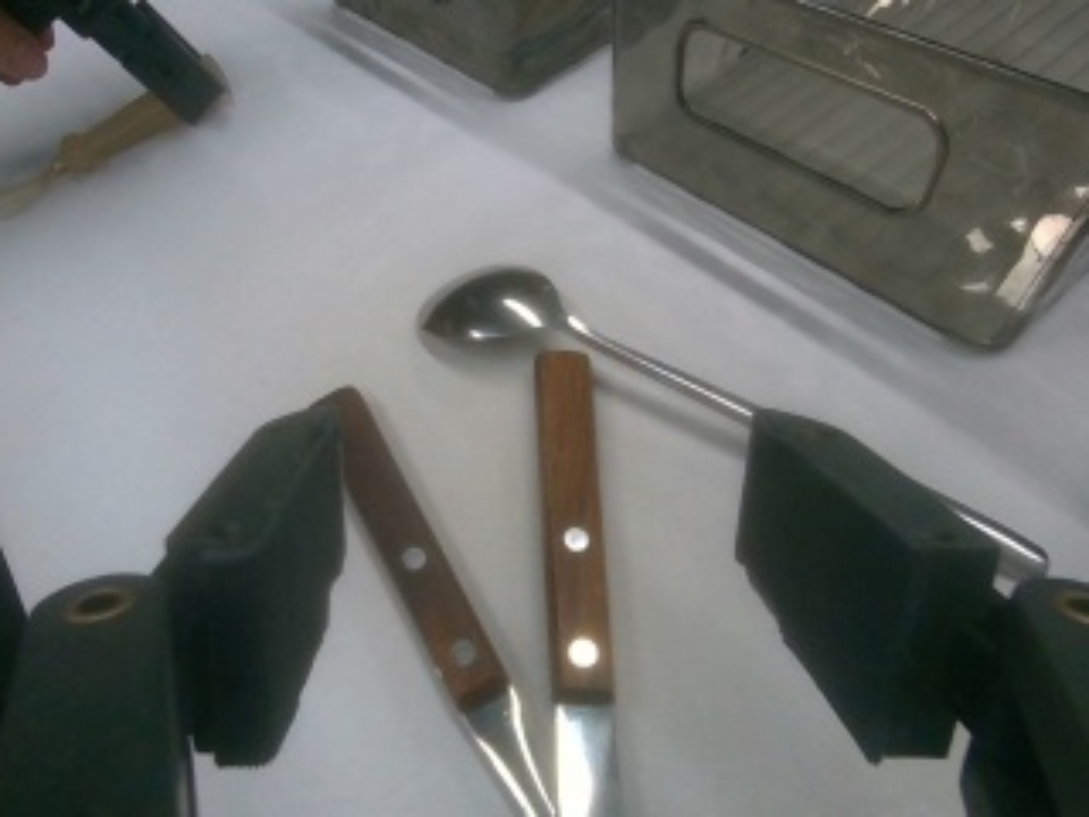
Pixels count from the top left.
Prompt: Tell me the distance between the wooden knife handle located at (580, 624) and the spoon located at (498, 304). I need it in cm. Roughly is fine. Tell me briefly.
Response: That's roughly 10 centimetres.

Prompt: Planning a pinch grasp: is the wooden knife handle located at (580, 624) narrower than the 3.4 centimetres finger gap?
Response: yes

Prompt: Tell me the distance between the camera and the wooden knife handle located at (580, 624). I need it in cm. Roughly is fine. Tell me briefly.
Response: That's 17 centimetres.

